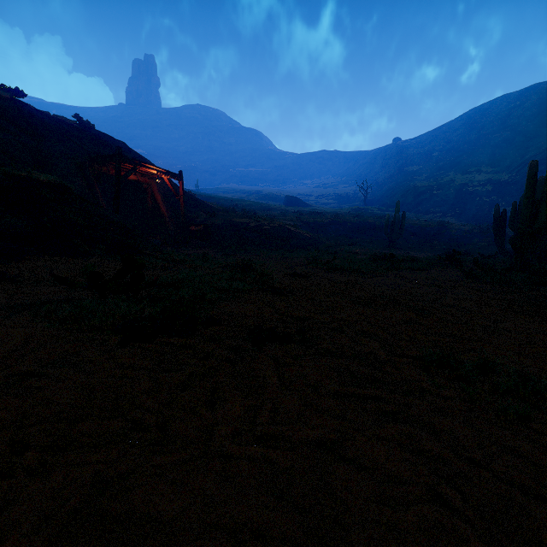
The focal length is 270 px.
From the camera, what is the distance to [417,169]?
2719 inches

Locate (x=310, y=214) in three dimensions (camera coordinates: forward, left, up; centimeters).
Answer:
(3797, -516, 825)

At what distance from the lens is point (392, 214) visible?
53.9m

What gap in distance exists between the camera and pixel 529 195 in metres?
8.92

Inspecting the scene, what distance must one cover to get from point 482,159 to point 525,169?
16564mm

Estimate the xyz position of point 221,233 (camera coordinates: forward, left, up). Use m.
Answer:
(19.45, 3.68, 2.83)

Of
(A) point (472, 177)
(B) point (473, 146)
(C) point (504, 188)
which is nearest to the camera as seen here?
(C) point (504, 188)

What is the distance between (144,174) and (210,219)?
17.3 feet

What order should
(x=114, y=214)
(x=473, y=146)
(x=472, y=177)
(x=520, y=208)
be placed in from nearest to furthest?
(x=114, y=214)
(x=520, y=208)
(x=472, y=177)
(x=473, y=146)

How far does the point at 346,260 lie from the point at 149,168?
496 inches

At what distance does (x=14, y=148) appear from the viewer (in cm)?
1193

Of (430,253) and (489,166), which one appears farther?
(489,166)

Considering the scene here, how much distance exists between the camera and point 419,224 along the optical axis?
31.5 meters

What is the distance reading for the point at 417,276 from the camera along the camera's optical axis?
24.4ft

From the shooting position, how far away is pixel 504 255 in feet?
54.2

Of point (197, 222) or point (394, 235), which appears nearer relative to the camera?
point (197, 222)

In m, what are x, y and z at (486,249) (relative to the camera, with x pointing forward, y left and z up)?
(24.80, -19.33, 2.13)

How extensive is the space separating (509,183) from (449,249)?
41520mm

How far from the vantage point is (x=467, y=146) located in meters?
69.5

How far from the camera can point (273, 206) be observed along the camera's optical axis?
52219 mm

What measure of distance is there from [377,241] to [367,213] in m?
23.3

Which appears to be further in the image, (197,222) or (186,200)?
(186,200)

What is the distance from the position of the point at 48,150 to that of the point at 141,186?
19.8ft
